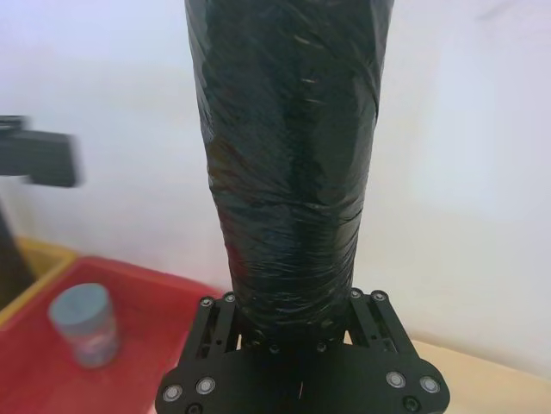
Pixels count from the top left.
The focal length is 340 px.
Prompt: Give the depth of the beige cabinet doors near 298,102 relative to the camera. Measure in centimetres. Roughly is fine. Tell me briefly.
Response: I can't see the beige cabinet doors here.

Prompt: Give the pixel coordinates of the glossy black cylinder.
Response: 287,154

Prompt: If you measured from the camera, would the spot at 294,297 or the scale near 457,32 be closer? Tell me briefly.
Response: This photo doesn't show any scale.

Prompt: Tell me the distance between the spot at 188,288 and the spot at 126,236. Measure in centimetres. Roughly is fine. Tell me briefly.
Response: 9 centimeters

